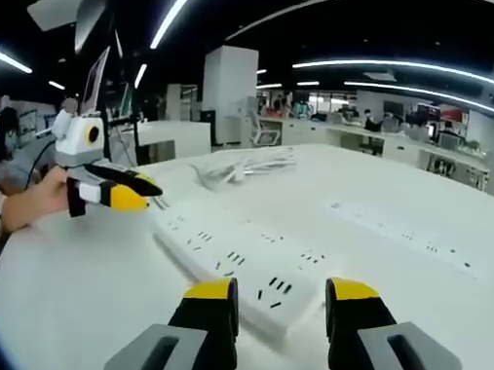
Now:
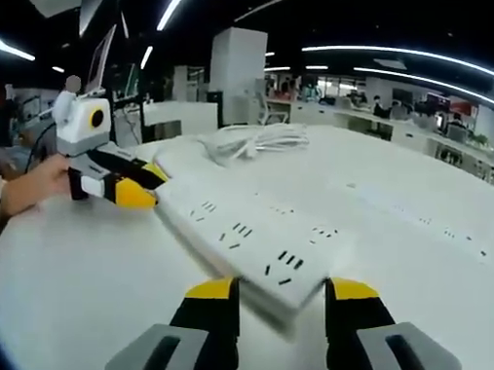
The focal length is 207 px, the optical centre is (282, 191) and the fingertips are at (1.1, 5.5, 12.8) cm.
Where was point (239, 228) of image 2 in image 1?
[233, 257]
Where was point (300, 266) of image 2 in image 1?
[289, 290]
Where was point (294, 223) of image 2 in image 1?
[284, 250]
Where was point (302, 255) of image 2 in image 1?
[291, 281]
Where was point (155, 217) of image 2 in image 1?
[152, 243]
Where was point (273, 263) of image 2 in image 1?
[264, 288]
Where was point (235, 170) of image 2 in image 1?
[225, 196]
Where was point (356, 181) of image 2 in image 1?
[342, 200]
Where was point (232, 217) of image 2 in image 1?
[226, 246]
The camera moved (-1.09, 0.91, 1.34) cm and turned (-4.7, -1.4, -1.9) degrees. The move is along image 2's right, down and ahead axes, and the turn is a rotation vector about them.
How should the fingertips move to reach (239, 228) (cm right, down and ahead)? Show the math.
Match in image 1: (233, 257)
Lens distortion: small
With the camera's turn undone = (233, 257) rotated by (4.7, 1.4, 1.9) degrees = (238, 237)
Shift in y = 237 - 228 = 9 px, too small to triangulate
Depth by eye ~ 16.3 cm
Right of the camera = (x - centre x) * depth / focal length = (239 - 282) * 16.3 / 207 = -3.4 cm
Down from the camera = (y - centre y) * depth / focal length = (228 - 191) * 16.3 / 207 = 2.9 cm
From the fingertips = (right, down, depth) - fingertips = (-3.4, 2.9, 16.3) - (1.1, 5.5, 12.8) = (-4.5, -2.6, 3.5) cm
Between the fingers? no
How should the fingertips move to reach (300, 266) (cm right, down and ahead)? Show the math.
Match in image 1: (289, 290)
Lens distortion: small
With the camera's turn undone = (289, 290) rotated by (4.7, 1.4, 1.9) degrees = (291, 270)
Shift in x = 291 - 300 = -9 px, too small to triangulate
Depth by eye ~ 13.3 cm
Right of the camera ~ 1.2 cm
Down from the camera ~ 5.0 cm
From the fingertips = (right, down, depth) - fingertips = (1.2, 5.0, 13.3) - (1.1, 5.5, 12.8) = (0.1, -0.5, 0.5) cm
Between the fingers? maybe
